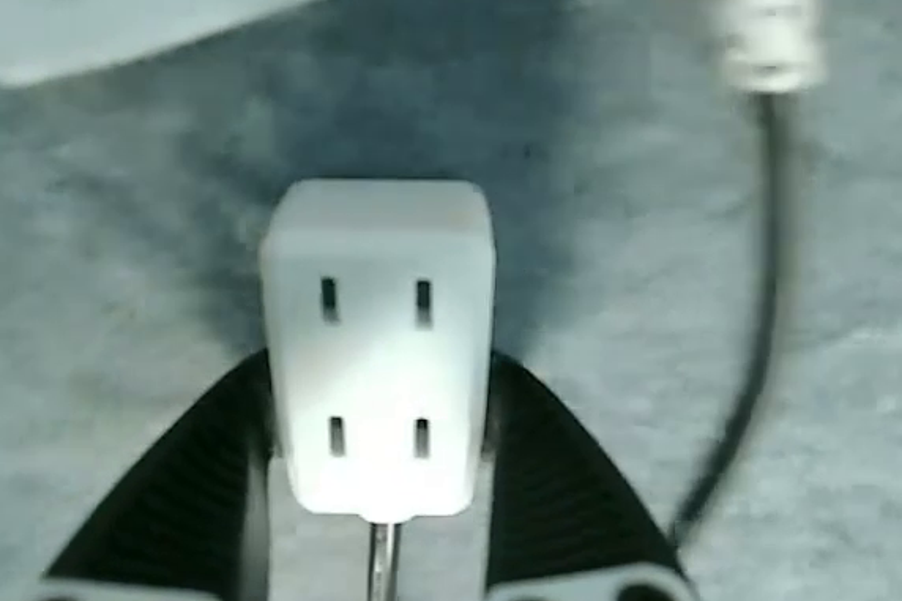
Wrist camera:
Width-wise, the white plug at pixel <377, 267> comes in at 3.1cm.
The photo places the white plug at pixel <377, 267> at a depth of 9.2cm.
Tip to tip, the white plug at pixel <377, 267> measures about 5.3cm.
